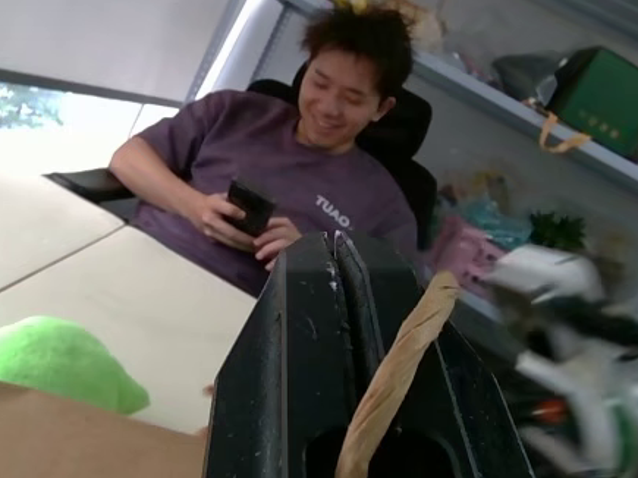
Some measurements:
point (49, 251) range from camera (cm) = 50
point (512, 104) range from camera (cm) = 142
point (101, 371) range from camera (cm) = 32
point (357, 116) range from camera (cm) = 107
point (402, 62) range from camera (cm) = 104
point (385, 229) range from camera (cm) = 111
